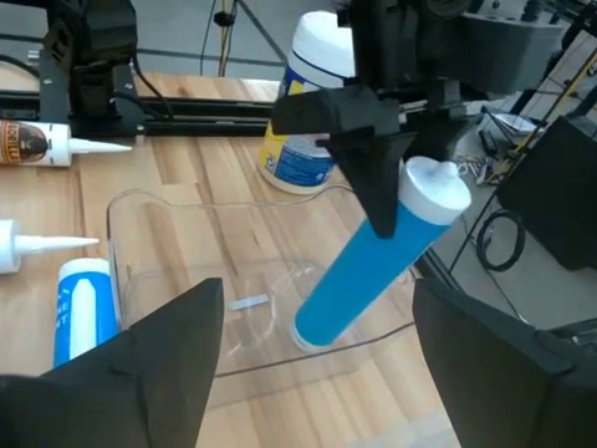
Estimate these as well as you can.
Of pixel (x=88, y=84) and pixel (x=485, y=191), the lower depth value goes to pixel (x=88, y=84).
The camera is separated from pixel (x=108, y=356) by 6.2 cm.
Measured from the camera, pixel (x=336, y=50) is 43.6 cm away.
